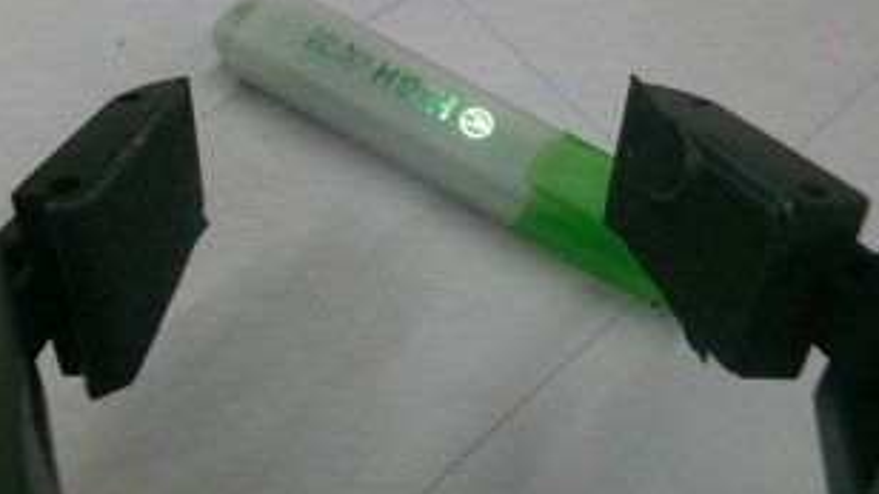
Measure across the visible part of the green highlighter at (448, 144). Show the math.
Physical span ≈ 2.4 cm
Edge pixels: (428, 182), (479, 90)
Span in pixels = √((479 − 428)² + (182 − 90)²) = 105 px
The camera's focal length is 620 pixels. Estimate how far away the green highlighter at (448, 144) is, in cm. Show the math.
Distance = focal length × physical span / span in pixels = 620 × 2.4 / 105 = 14.2 cm
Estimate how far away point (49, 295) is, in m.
0.08
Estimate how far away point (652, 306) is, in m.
0.13
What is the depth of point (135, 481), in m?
0.12
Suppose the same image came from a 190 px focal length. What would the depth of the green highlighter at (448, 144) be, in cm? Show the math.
Distance = focal length × physical span / span in pixels = 190 × 2.4 / 105 = 4.3 cm
